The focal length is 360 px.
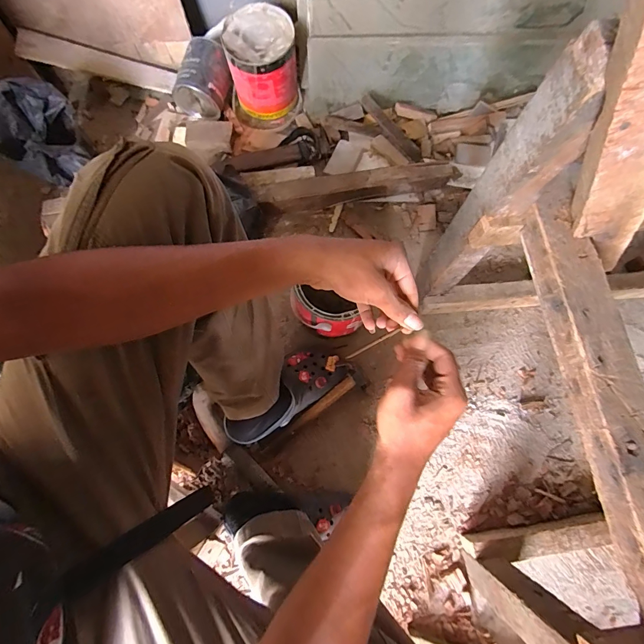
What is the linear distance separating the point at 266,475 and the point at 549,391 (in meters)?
0.59

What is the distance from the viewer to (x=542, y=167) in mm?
366

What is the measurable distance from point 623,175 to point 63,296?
1.541 ft

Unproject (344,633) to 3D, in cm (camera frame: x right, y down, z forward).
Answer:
(1.7, 23.8, 27.9)

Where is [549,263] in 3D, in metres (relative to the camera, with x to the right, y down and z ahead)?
(0.263, -0.067, 0.422)

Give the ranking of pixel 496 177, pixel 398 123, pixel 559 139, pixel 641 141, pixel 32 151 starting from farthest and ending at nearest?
pixel 398 123 > pixel 32 151 > pixel 496 177 > pixel 559 139 > pixel 641 141

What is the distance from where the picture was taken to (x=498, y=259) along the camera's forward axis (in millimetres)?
812

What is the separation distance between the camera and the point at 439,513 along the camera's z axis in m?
0.68

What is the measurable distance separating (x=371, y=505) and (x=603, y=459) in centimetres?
25.5

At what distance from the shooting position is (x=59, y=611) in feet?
0.93

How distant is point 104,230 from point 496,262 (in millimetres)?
759

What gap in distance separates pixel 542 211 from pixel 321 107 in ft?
2.10

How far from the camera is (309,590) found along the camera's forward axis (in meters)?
0.30

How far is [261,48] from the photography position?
2.494 feet

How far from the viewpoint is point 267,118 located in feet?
2.91

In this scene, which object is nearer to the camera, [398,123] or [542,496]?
[542,496]

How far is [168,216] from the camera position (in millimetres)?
334

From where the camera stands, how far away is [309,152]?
83.7 centimetres

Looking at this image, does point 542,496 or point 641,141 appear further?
point 542,496

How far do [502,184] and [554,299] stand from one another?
0.14 m

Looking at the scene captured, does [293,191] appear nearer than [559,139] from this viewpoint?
No

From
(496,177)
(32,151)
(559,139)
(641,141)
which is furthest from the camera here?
(32,151)

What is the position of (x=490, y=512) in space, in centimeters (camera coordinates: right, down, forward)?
(31.1, 35.3, 67.4)
